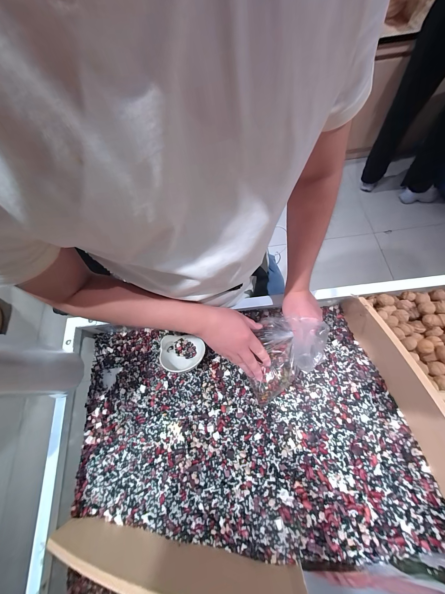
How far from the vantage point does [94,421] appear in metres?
0.534

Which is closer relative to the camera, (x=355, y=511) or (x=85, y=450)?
(x=355, y=511)

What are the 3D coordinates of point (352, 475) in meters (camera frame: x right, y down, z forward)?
(0.224, 0.307, 0.370)

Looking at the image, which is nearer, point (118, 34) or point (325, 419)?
point (118, 34)

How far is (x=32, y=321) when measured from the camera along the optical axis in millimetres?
1461

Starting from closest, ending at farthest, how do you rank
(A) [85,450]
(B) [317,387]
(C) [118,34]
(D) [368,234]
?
(C) [118,34] → (B) [317,387] → (A) [85,450] → (D) [368,234]

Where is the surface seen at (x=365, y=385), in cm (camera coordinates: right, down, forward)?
(30.6, 19.0, 46.1)

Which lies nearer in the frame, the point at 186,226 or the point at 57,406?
the point at 186,226

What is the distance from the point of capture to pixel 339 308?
0.601 meters

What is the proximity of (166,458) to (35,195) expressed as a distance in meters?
0.498

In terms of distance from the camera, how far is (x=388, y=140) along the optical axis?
1.325 metres

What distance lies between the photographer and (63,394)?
1.588ft

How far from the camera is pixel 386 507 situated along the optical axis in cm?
34.6

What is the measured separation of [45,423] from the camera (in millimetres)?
1258

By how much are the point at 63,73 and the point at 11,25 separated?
0.024m

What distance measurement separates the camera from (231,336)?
16.03 inches

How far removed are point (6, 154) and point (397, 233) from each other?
2.003 metres

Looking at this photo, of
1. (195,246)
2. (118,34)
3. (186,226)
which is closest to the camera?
(118,34)

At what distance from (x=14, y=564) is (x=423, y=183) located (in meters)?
3.184

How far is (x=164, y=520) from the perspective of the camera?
0.408m

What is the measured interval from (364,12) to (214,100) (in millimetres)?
133

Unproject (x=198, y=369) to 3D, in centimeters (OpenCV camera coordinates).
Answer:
(-5.7, 17.6, 52.2)

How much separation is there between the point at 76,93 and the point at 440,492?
0.684m
